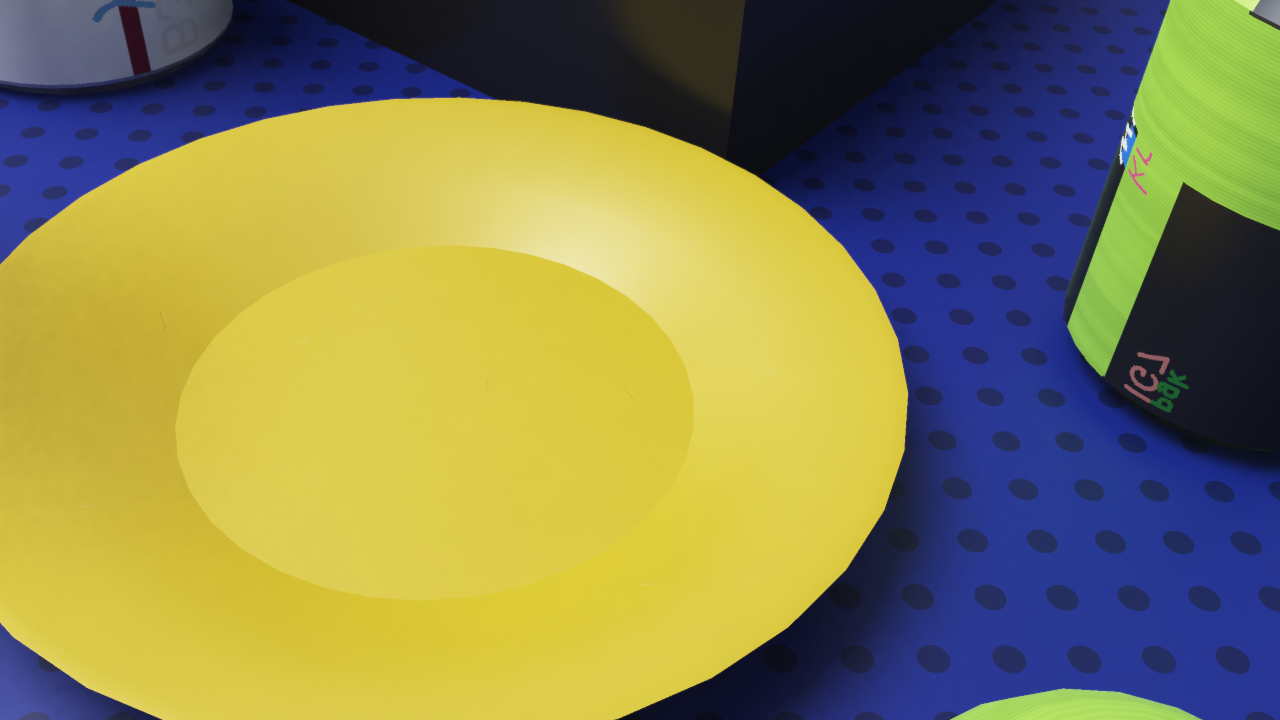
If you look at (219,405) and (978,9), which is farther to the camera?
(978,9)

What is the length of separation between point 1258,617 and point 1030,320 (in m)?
0.079

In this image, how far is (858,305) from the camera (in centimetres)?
24.0

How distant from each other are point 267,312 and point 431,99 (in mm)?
67

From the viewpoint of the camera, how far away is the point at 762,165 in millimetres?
303

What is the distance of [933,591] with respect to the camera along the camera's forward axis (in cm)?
21.2

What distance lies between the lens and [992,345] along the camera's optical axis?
10.31 inches

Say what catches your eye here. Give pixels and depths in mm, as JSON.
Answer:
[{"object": "plate", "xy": [432, 419], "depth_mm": 230}]

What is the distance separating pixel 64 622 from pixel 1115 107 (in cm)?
28.4

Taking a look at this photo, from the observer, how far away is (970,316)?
269 mm

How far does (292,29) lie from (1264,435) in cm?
26.0

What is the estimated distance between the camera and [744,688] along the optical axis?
196 millimetres

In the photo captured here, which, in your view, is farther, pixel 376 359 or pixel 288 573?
pixel 376 359

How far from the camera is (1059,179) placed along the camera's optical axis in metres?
0.312

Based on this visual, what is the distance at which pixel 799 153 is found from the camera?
0.313 m

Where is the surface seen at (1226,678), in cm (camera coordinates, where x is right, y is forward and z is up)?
(9.4, 20.3, -5.1)

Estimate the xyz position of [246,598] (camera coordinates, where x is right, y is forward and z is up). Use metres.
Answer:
(-0.060, 0.193, -0.036)
